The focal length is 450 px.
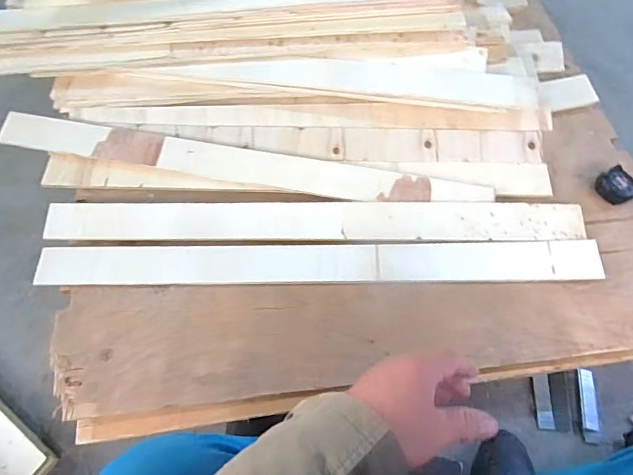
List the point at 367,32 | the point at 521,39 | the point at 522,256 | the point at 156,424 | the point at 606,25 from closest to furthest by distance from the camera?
the point at 156,424 → the point at 522,256 → the point at 367,32 → the point at 521,39 → the point at 606,25

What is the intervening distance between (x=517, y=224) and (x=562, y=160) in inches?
7.98

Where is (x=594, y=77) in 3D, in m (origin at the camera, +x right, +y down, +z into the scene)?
(0.782, -0.449, 1.258)

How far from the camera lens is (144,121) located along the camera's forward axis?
955 millimetres

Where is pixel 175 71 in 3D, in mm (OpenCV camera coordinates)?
(-300, -353, 951)

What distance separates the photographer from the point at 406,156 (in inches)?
35.66

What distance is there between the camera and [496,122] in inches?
36.07

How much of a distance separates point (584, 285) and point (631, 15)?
1141mm

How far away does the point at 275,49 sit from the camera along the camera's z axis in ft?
3.048

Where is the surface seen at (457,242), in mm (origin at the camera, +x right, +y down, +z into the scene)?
(256, 10, 812)

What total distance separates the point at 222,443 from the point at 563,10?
169.2 cm

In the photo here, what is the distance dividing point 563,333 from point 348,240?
388 millimetres

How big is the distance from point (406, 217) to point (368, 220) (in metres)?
0.070

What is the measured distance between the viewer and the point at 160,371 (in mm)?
738

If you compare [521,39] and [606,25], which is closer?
[521,39]

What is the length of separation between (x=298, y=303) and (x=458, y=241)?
311mm

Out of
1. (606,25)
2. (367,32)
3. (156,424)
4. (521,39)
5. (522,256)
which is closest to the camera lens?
(156,424)

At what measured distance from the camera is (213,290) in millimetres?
799

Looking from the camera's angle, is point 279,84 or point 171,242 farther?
point 279,84

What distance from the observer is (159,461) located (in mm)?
401

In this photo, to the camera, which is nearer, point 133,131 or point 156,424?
point 156,424

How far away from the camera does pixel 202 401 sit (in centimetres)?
71.8

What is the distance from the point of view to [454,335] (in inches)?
29.34
